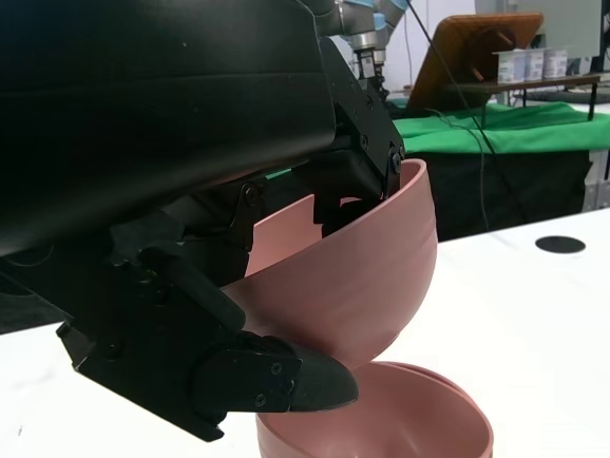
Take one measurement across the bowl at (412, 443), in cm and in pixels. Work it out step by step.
Physical size ≈ 11.7 cm
Opposite edges: (259, 434), (492, 434)
Apparent size = 492 - 259 = 233 px
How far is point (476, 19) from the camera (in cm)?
90.9
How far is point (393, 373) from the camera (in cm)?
26.5
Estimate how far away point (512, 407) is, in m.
0.301
